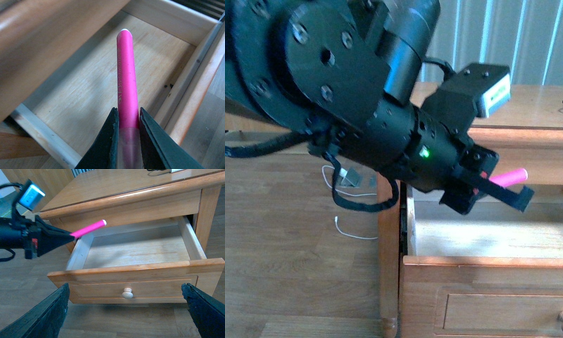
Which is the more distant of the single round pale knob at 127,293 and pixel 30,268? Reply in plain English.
Between the single round pale knob at 127,293 and pixel 30,268, the one lying at greater depth is pixel 30,268.
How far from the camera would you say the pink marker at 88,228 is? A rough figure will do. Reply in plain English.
In this image, the depth of the pink marker at 88,228 is roughly 31 centimetres.
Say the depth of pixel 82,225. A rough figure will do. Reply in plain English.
Pixel 82,225 sits 42 centimetres from the camera.
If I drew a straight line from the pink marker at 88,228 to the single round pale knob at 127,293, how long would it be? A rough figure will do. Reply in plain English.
A string stretched from the pink marker at 88,228 to the single round pale knob at 127,293 would measure 17 centimetres.
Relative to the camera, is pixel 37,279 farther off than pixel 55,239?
Yes
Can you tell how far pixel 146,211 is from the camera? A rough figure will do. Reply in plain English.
Pixel 146,211 appears at a camera distance of 36 centimetres.
